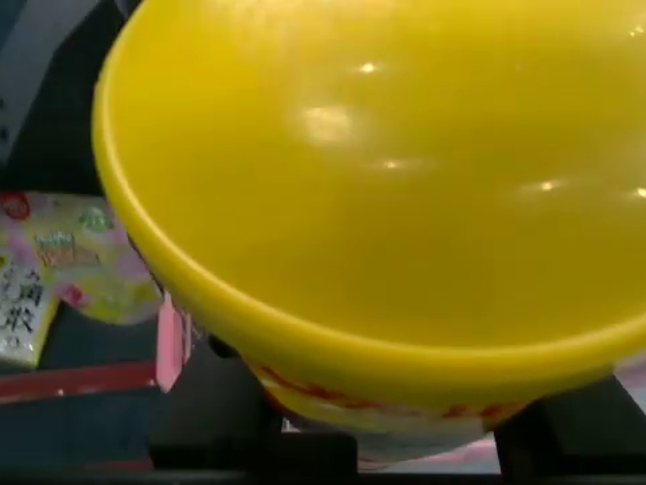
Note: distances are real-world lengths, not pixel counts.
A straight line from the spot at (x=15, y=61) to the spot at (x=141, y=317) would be 16 inches long.
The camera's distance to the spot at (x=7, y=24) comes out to 11 inches.
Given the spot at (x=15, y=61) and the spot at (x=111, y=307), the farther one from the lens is the spot at (x=111, y=307).
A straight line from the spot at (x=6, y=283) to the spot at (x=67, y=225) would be 8 inches long.
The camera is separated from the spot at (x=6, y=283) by 25 inches.
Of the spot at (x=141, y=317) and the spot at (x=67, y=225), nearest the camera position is the spot at (x=67, y=225).
